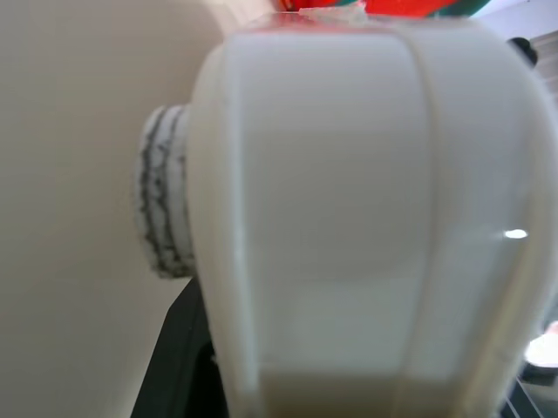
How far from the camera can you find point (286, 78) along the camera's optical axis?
6.0 centimetres

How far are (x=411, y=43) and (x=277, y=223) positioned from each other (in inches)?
1.62

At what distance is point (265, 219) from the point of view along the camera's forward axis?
0.06m

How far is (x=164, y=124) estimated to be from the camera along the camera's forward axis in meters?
0.06

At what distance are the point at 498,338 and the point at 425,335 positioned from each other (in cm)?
1.2

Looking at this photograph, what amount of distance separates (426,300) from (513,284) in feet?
0.05

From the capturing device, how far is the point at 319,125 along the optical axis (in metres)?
0.06

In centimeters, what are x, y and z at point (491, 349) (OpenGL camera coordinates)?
(3.8, -2.5, -6.1)

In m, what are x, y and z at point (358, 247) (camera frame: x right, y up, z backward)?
(0.014, -0.006, -0.059)

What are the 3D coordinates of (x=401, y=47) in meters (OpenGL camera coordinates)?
(0.022, 0.030, -0.062)

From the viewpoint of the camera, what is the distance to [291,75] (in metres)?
0.06

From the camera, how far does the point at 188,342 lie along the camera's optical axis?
66mm

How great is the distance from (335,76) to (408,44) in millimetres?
15

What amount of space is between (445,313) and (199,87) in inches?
2.34

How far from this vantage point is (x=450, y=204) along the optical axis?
5.6 cm

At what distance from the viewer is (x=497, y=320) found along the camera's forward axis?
2.36 inches

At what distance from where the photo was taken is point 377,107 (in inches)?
2.30
